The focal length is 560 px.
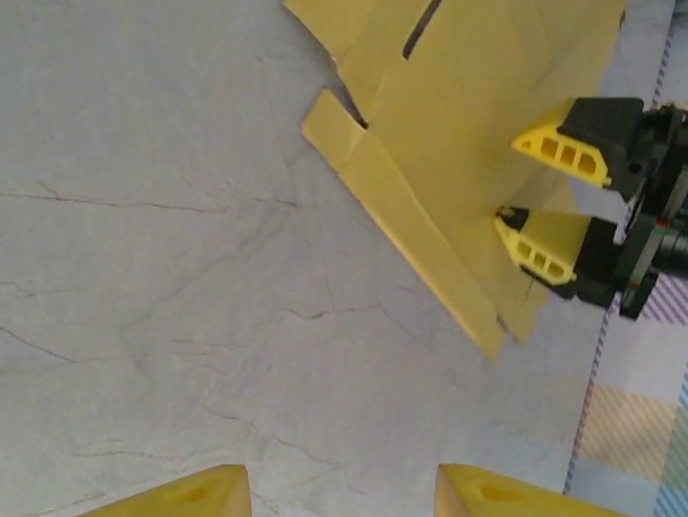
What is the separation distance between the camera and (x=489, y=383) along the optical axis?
1.334 feet

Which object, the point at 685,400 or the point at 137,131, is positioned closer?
the point at 137,131

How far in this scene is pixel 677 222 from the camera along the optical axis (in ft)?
0.93

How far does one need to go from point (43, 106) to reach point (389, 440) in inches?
9.58

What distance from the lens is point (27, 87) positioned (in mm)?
154

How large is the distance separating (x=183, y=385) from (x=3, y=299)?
0.233 ft

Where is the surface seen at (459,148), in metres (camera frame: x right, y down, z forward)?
(0.066, -0.063, 0.326)

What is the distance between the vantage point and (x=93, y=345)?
0.583 feet

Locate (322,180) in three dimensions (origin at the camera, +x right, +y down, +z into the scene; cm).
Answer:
(-0.9, -3.4, 24.7)

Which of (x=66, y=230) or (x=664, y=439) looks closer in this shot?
(x=66, y=230)

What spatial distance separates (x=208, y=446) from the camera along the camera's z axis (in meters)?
0.22

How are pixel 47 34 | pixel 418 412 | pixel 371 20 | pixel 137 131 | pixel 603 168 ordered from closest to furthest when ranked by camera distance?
pixel 47 34 → pixel 137 131 → pixel 371 20 → pixel 603 168 → pixel 418 412

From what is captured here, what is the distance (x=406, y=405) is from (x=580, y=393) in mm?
336

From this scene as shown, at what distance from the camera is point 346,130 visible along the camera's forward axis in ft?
0.83

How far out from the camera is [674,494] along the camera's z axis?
58.9 cm

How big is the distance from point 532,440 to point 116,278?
0.42 m

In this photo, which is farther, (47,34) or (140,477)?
(140,477)

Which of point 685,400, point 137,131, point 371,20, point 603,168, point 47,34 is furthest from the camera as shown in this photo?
point 685,400

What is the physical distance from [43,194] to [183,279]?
0.182 feet

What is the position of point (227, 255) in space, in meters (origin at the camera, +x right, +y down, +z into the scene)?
(-0.045, -0.001, 0.213)

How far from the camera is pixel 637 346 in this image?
64.4cm

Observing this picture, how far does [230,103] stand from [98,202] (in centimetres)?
6.1

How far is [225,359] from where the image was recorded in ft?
0.72
